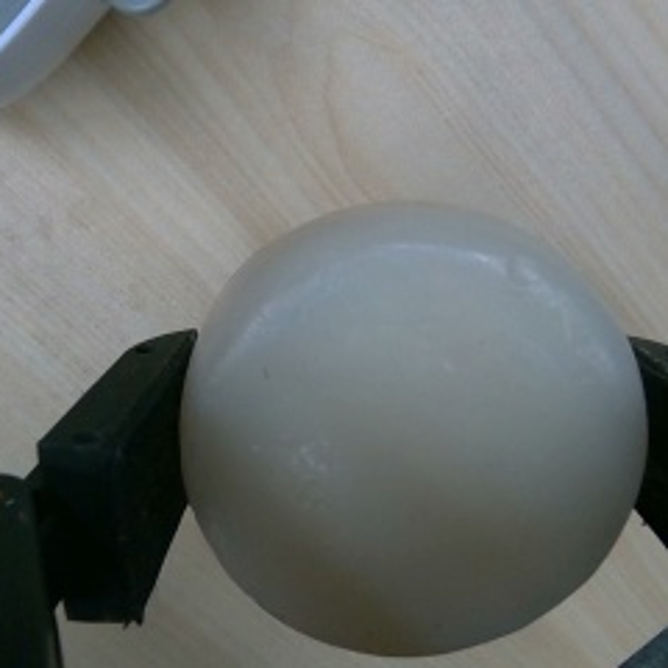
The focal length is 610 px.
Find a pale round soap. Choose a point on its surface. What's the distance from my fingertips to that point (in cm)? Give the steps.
Where the fingertips would meet: at (394, 368), depth ≈ 11.2 cm
Pale round soap: at (416, 416), depth ≈ 7.5 cm
Forward = object depth - fingertip depth = 7.5 - 11.2 = -3.7 cm
Right of the fingertips ≈ 0.0 cm
Down from the fingertips ≈ 0.4 cm
Total distance = √(forward² + right² + down²) = √((-3.7)² + 0.0² + 0.4²) = 3.7 cm
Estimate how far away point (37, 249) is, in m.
0.161
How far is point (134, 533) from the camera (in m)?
0.071
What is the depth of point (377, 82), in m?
0.160
